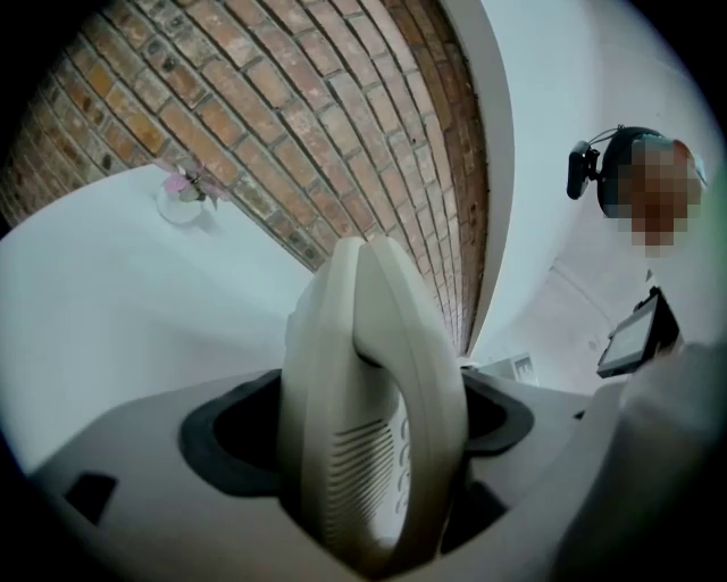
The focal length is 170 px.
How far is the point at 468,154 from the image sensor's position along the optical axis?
411mm

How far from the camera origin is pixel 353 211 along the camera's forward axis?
42.3 cm

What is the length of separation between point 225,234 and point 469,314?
5.464ft

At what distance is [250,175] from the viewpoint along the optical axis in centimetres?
27.5

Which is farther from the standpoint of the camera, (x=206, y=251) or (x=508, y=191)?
(x=508, y=191)

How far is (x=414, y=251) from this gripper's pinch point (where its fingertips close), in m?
0.561

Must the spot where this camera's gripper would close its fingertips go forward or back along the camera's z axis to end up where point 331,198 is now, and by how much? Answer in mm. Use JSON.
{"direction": "forward", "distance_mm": 268}

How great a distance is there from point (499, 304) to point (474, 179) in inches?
42.38

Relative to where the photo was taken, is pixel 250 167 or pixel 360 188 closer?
pixel 250 167

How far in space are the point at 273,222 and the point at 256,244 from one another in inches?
3.42

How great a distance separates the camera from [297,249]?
1.398 ft

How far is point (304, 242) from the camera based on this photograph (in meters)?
0.424

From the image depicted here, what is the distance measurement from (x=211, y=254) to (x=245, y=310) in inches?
3.63

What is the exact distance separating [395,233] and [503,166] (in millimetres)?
412

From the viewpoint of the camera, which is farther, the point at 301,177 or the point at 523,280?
the point at 523,280

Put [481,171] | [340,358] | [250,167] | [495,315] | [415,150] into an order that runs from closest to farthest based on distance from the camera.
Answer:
1. [340,358]
2. [250,167]
3. [415,150]
4. [481,171]
5. [495,315]

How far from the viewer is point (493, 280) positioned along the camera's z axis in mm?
828

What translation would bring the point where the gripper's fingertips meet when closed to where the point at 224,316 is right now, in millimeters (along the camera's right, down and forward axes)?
(-169, -22, 55)

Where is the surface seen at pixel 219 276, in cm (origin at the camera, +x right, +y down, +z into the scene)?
(-18.7, -1.7, 18.3)

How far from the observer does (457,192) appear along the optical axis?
50.0cm

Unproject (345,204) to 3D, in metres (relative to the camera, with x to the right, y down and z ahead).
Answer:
(-0.046, -0.214, 0.400)

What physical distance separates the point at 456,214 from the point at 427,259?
207 mm

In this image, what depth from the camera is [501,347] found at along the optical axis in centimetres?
274.8

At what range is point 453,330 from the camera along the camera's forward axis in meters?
1.477

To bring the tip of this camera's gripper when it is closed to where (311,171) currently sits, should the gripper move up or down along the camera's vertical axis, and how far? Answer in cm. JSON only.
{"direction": "up", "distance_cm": 31.1}

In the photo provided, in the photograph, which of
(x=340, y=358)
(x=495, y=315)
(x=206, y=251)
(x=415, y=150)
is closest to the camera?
(x=340, y=358)

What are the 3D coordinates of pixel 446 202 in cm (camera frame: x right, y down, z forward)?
(28.0, -29.5, 51.5)
